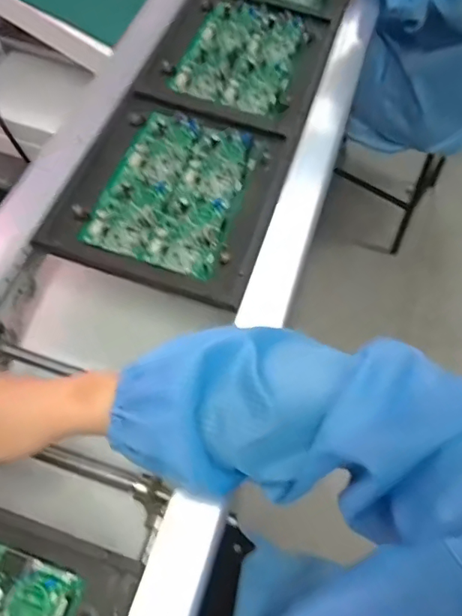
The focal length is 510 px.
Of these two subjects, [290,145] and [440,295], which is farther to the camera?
[440,295]

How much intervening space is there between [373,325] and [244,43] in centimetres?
95.2

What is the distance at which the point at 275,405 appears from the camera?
1.322 feet

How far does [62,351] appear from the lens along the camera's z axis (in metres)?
0.645

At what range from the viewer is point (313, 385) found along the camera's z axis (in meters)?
0.409

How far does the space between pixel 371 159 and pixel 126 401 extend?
150.4 centimetres

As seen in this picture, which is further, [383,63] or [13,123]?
[383,63]

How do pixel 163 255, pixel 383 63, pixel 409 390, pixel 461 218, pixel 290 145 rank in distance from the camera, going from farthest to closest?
pixel 461 218 → pixel 383 63 → pixel 290 145 → pixel 163 255 → pixel 409 390

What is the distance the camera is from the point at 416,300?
1.470 metres

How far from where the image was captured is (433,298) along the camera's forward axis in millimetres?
1452

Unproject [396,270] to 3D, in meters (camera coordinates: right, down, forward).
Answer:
(0.473, -0.108, 1.484)

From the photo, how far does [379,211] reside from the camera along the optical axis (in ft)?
4.784

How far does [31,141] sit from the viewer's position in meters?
0.795

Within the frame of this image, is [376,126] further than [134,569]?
Yes

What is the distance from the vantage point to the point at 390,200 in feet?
4.695

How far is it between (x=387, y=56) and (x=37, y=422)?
3.271 feet

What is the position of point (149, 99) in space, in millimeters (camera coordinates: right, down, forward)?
(-106, -271, 666)

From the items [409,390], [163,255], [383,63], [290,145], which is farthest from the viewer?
[383,63]

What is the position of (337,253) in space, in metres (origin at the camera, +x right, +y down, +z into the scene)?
(0.313, -0.159, 1.516)

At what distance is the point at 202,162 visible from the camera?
622 mm

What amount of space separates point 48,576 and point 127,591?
0.064m

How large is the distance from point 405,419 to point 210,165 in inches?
15.43

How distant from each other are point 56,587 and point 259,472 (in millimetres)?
181
